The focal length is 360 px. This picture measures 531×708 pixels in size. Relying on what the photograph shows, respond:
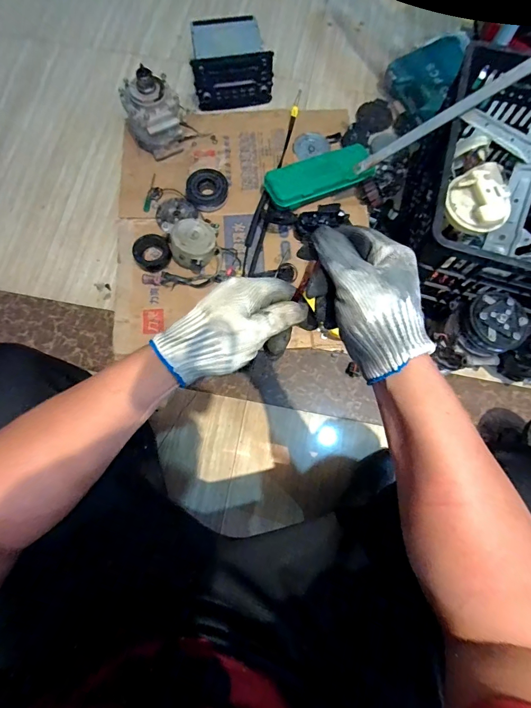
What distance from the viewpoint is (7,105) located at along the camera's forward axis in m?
1.055

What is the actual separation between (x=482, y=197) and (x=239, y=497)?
74.1cm

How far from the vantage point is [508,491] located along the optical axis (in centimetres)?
26.5

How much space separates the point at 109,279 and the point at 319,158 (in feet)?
2.019

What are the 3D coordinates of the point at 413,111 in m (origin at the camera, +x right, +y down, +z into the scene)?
(0.417, -0.680, 1.011)

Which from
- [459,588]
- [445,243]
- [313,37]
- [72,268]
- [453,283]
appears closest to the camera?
[459,588]

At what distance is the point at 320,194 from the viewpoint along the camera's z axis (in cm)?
88.2

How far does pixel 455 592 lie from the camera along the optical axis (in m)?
0.259

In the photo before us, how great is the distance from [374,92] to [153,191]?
0.727 metres

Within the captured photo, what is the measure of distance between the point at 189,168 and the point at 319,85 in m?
0.488

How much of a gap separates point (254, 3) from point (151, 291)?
42.98 inches

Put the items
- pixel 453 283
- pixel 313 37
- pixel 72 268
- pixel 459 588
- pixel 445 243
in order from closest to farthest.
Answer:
pixel 459 588 → pixel 445 243 → pixel 453 283 → pixel 72 268 → pixel 313 37

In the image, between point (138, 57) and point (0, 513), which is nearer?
point (0, 513)

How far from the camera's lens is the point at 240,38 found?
97.7 centimetres

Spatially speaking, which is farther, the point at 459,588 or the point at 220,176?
the point at 220,176

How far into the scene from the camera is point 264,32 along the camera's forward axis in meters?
1.153

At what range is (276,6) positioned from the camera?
1192 millimetres

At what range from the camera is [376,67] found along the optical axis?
3.635 feet

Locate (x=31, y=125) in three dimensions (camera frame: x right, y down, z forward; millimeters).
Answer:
(-675, -660, 1040)

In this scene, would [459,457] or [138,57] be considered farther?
[138,57]

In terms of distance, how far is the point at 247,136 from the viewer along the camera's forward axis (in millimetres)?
1011

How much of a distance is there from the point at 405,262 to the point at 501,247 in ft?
2.128

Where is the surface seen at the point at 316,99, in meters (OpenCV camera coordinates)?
(0.149, -0.752, 1.061)
